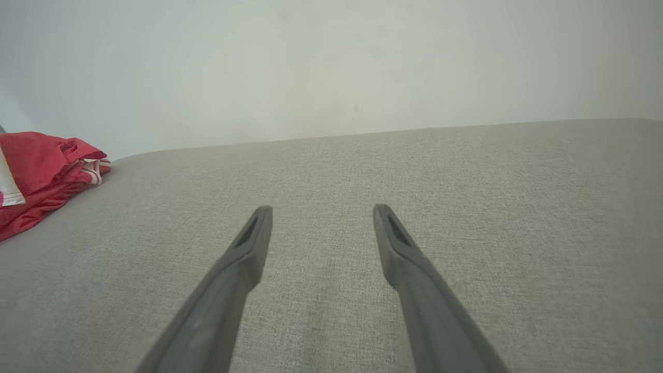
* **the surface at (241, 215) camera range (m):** 0.270
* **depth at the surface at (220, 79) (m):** 0.624
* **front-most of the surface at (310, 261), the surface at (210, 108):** surface at (310, 261)
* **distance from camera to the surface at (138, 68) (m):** 0.659
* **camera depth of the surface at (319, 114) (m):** 0.617
